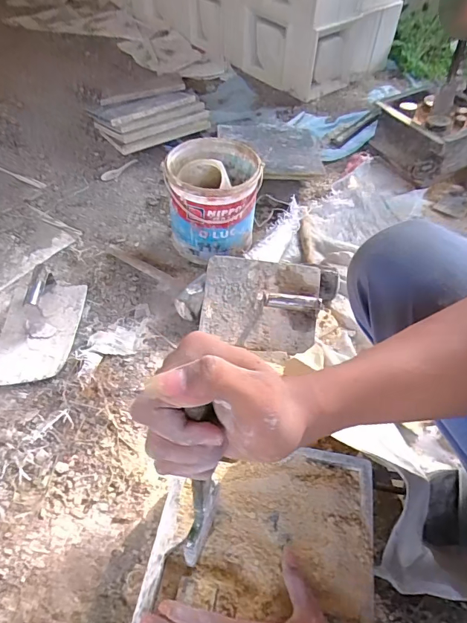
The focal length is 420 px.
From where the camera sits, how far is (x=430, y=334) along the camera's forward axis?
0.30 metres

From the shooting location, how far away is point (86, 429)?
66.3 cm

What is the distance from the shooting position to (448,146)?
1057 mm

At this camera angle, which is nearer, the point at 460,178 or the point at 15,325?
the point at 15,325

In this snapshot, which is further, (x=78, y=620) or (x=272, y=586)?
(x=78, y=620)

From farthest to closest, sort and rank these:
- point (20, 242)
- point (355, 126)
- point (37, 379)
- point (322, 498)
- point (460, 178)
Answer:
point (355, 126) > point (460, 178) > point (20, 242) > point (37, 379) > point (322, 498)

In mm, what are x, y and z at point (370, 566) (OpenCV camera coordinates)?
(142, 263, 437)

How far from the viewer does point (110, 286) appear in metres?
0.85

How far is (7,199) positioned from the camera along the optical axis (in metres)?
1.02

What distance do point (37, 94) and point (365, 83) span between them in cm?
108.0

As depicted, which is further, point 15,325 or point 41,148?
point 41,148

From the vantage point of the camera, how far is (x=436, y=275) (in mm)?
387

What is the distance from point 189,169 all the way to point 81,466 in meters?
0.56

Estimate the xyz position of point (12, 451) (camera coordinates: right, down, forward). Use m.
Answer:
(-0.333, 0.211, 0.636)

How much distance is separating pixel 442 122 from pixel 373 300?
0.95 metres

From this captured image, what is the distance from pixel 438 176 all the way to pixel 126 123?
821 mm

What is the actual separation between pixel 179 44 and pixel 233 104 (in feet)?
1.37

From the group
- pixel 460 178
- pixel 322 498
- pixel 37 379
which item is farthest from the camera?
pixel 460 178

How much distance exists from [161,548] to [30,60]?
5.360ft

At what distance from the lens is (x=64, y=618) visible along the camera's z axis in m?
0.51

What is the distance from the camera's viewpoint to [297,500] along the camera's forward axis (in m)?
0.47

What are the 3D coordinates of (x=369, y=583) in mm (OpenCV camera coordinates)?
(138, 275, 428)

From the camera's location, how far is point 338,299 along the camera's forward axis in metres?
0.86
